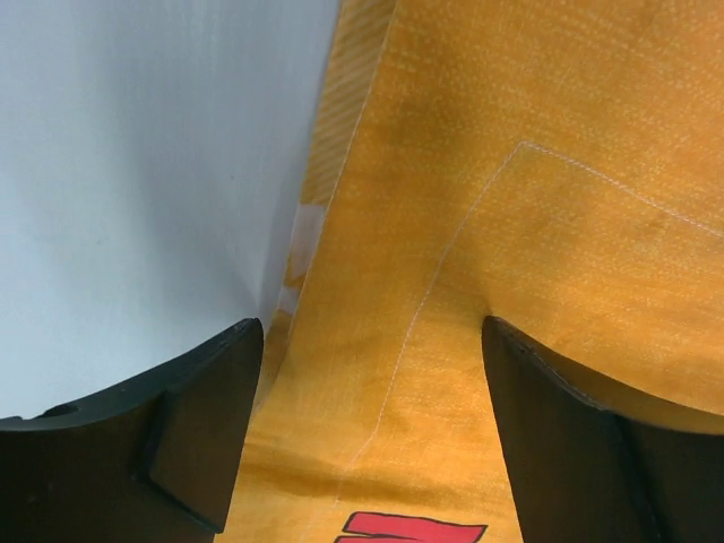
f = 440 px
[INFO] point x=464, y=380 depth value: 17.3 cm
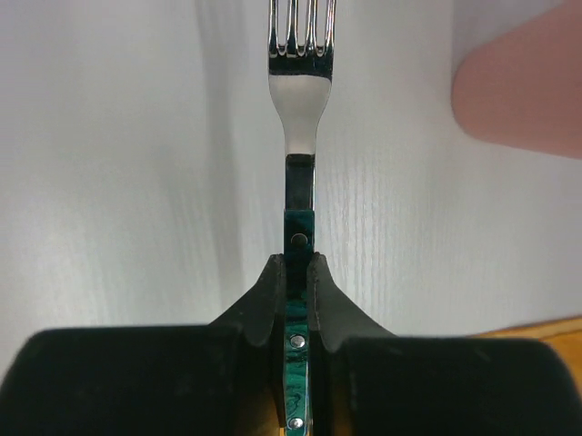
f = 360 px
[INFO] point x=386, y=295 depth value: 22.9 cm
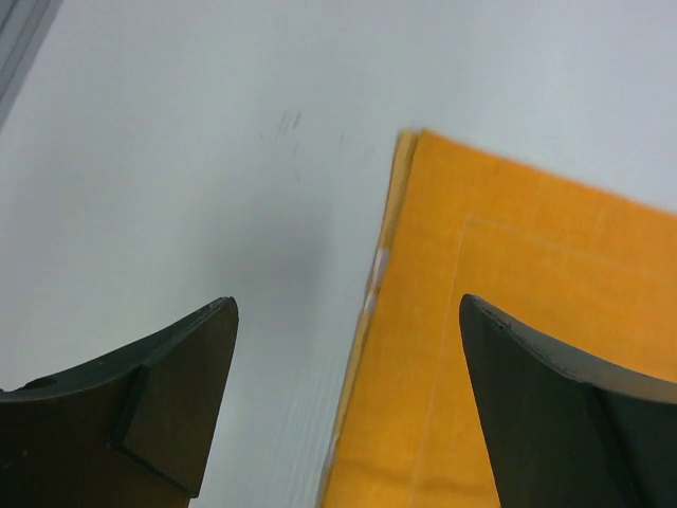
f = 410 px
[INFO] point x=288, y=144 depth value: 27.1 cm
